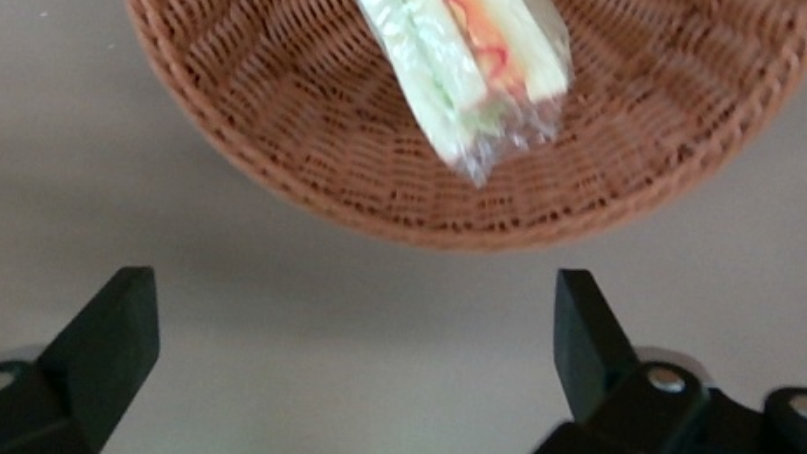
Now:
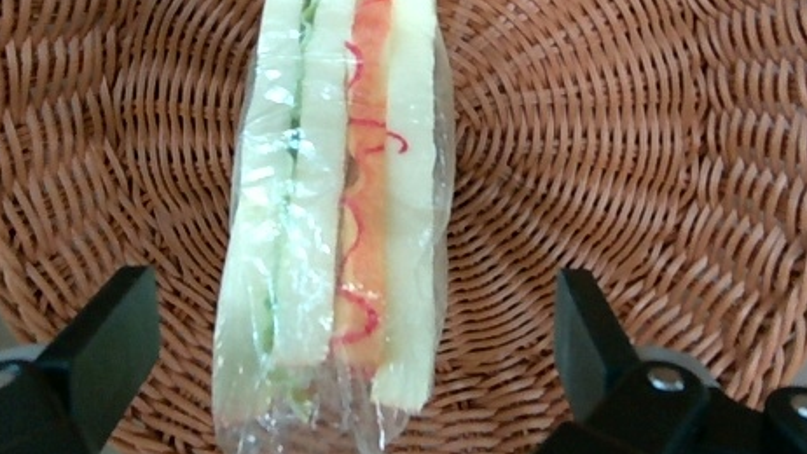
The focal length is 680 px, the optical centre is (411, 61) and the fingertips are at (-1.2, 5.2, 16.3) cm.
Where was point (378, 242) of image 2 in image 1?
[479, 7]
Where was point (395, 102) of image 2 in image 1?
out of view
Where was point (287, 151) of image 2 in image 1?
out of view
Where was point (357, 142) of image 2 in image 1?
out of view
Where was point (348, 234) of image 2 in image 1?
[460, 16]
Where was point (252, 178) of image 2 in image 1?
[381, 21]
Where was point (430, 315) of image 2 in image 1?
[538, 31]
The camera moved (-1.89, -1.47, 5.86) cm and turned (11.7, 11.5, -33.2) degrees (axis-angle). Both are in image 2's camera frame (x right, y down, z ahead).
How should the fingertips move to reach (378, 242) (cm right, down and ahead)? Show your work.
Match in image 1: (479, 7)
Lens distortion: small
Corrected for the turn = (479, 7) rotated by (-11.7, -11.5, 33.2) degrees = (328, 147)
Shift in y = 147 - 242 = -95 px
Pixels from centre = 147 - 61 = 86 px
Depth = (focal length * move down - pixels from centre * move ahead) / shift = (680 * (-1.47) - 86 * 5.86) / (-95) = (-999.6 - 503.96) / (-95) = -1503.56 / (-95) = 15.8 cm
Right of the camera = (x - centre x) * depth / focal length = (378 - 411) * 15.8 / 680 = -0.8 cm
Down from the camera = (y - centre y) * depth / focal length = (242 - 61) * 15.8 / 680 = 4.2 cm
From the fingertips = (right, down, depth) - fingertips = (-0.8, 4.2, 15.8) - (-1.2, 5.2, 16.3) = (0.4, -1.0, -0.5) cm
Would closing now pinch that exact spot? maybe
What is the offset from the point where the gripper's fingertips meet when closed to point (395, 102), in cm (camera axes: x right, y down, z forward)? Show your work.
Match in image 1: out of view, so can't triangulate
Depth ≈ 17.7 cm
Right of the camera = (x - centre x) * depth / focal length = (395 - 411) * 17.7 / 680 = -0.4 cm
Down from the camera = (y - centre y) * depth / focal length = (102 - 61) * 17.7 / 680 = 1.1 cm
From the fingertips = (right, down, depth) - fingertips = (-0.4, 1.1, 17.7) - (-1.2, 5.2, 16.3) = (0.8, -4.1, 1.4) cm
Would closing now pinch that exact spot? no
